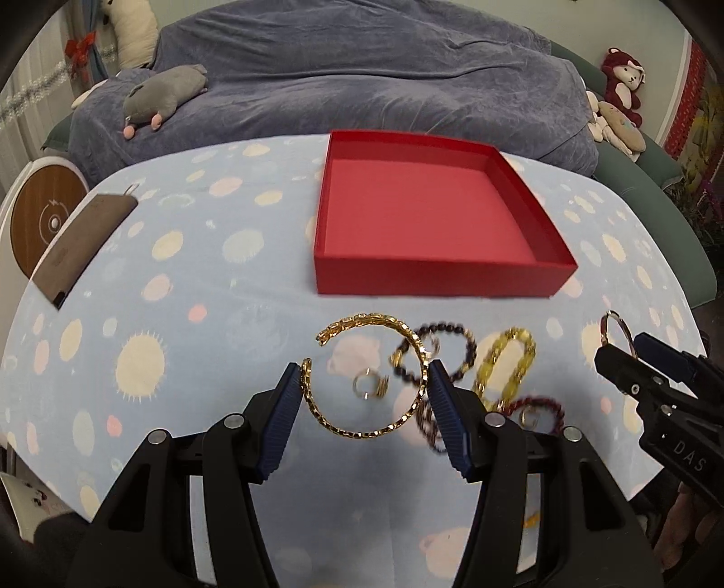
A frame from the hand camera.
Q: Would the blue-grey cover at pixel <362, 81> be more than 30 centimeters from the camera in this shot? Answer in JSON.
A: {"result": true}
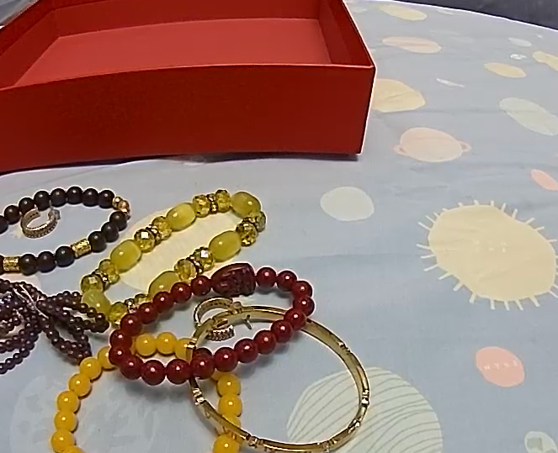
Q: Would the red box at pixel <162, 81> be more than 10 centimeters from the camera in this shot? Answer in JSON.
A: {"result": true}
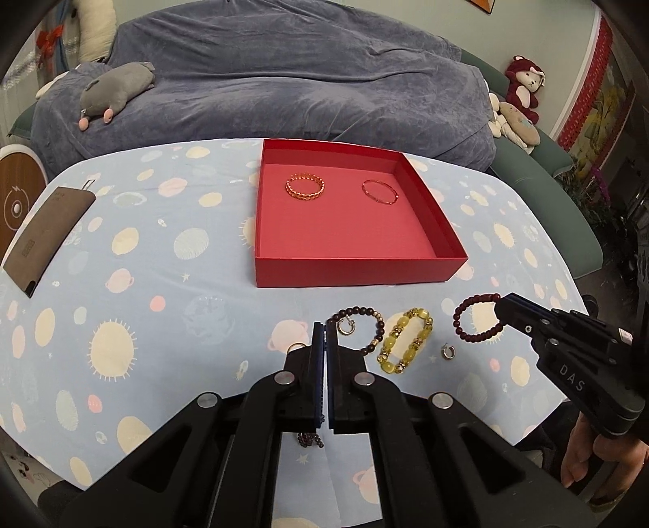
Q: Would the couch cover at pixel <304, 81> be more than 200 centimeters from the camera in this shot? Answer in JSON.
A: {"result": false}
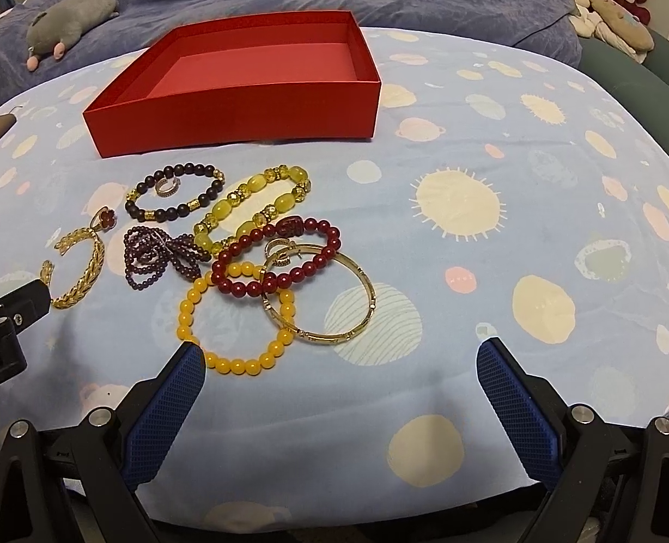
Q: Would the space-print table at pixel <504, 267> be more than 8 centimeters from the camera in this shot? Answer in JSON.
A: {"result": true}
